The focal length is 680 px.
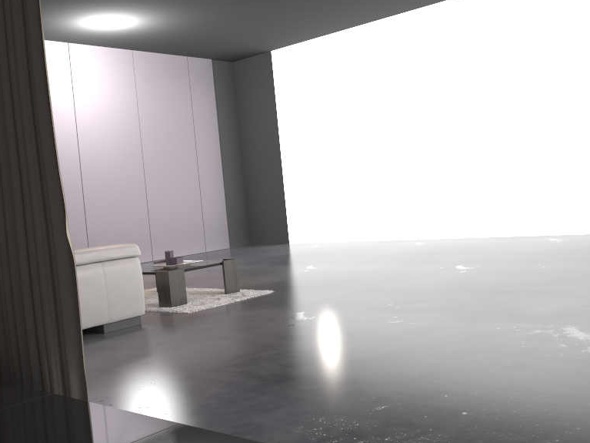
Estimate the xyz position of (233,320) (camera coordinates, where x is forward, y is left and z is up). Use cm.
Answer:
(431, 39, -62)

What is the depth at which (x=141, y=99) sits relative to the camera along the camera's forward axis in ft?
31.7

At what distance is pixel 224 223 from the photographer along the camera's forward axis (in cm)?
1076

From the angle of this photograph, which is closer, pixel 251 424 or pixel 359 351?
pixel 251 424

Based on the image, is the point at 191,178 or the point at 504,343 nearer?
the point at 504,343

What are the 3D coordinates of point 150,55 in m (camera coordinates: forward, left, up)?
(9.82, 2.10, 2.41)

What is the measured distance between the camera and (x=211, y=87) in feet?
35.1

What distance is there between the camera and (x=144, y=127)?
382 inches

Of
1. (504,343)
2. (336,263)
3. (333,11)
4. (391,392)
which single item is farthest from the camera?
(333,11)

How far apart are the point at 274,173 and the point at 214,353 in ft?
24.3

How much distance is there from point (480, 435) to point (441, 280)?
3247mm

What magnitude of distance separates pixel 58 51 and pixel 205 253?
348cm

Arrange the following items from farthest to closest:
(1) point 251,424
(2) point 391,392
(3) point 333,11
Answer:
(3) point 333,11
(2) point 391,392
(1) point 251,424

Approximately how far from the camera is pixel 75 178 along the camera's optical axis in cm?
885

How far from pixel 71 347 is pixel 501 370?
1611 millimetres

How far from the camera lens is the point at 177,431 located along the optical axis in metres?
1.39

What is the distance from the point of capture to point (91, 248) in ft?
14.1

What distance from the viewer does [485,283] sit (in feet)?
15.9

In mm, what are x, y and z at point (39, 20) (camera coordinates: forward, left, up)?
(1944, 733, 576)

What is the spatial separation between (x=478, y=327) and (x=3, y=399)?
238 centimetres

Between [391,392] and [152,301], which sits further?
[152,301]

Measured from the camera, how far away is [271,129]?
10.7 m

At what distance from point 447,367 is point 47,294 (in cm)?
158
